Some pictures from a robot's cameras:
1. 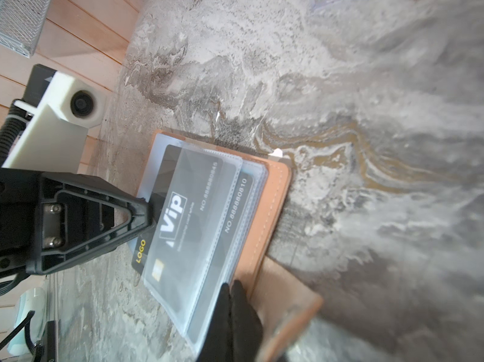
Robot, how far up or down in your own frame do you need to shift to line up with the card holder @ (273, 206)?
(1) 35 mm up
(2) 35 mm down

1

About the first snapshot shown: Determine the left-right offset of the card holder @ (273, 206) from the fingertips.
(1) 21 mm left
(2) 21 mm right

2

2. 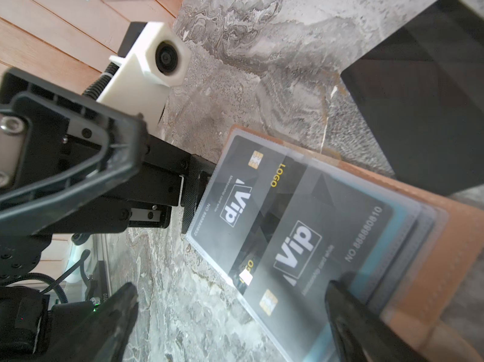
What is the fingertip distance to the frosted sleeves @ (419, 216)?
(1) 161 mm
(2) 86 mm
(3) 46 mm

2

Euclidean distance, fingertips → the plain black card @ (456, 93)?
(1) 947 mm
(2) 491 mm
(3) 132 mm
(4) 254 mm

3

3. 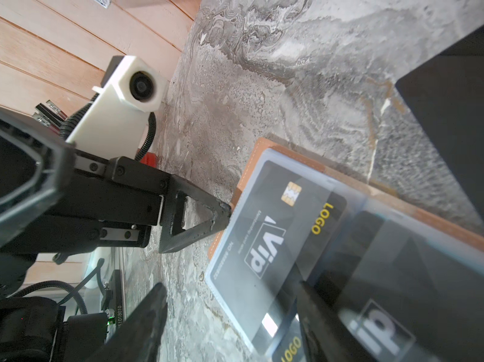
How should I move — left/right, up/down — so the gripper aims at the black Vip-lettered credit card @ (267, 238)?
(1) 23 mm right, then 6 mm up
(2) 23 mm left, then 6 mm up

1

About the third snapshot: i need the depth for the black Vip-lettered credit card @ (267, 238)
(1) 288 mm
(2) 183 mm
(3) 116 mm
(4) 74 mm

3

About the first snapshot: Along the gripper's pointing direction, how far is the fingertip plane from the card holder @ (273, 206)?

15 mm

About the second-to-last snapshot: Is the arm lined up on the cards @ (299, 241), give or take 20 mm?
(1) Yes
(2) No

2

